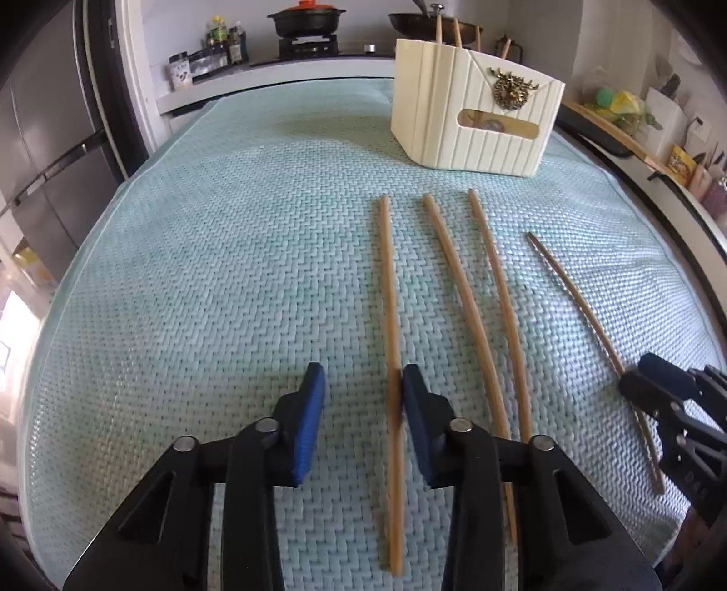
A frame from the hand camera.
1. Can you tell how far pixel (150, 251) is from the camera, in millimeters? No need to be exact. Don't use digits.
one hundred eighty millimetres
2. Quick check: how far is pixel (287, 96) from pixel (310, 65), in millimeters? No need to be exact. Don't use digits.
one hundred fifty-six millimetres
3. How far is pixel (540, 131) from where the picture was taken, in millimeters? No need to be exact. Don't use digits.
two hundred five millimetres
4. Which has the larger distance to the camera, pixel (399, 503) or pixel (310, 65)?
pixel (310, 65)
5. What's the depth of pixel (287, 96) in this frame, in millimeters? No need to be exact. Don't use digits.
four hundred thirty-five millimetres
